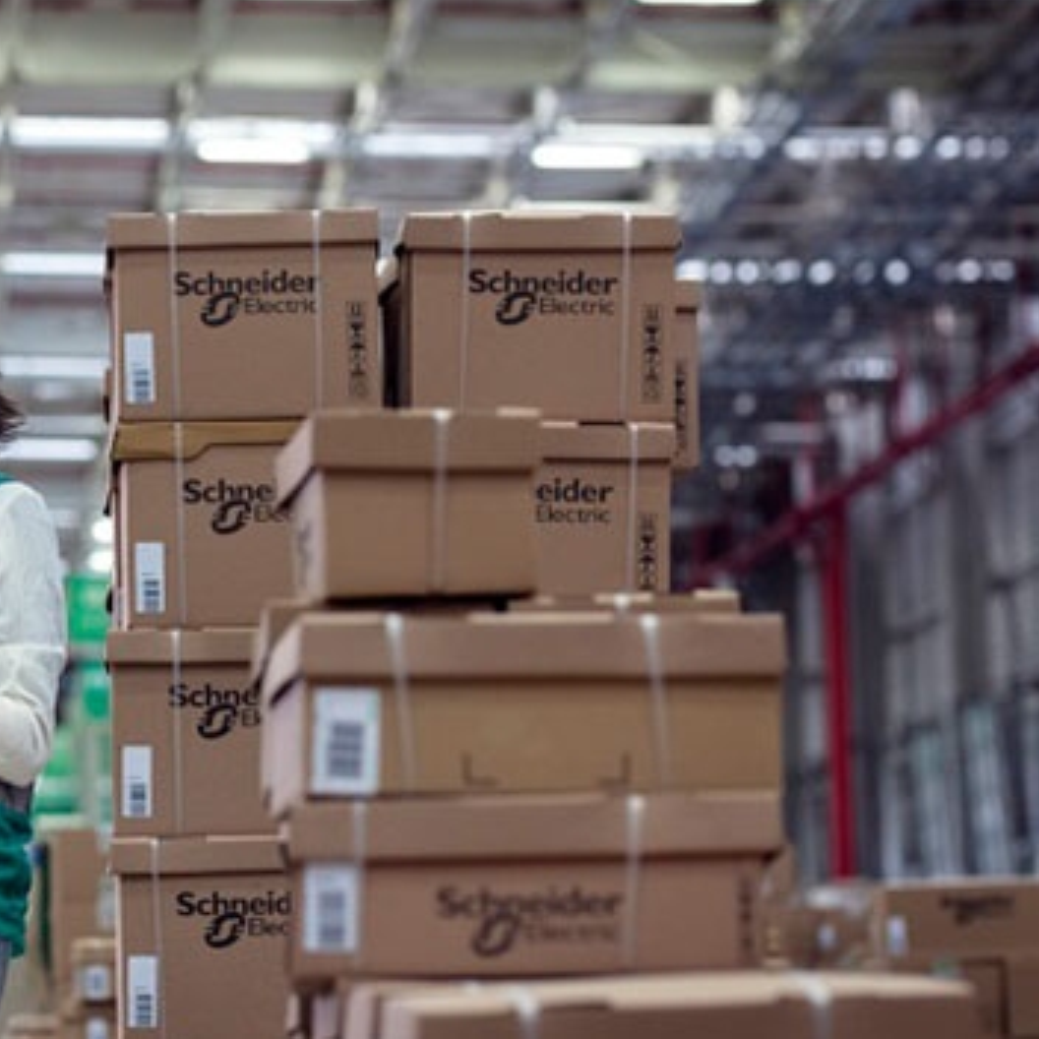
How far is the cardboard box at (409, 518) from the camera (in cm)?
496.5
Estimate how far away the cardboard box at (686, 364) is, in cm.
624.2
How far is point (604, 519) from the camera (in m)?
6.098
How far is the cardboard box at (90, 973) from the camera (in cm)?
1064.8
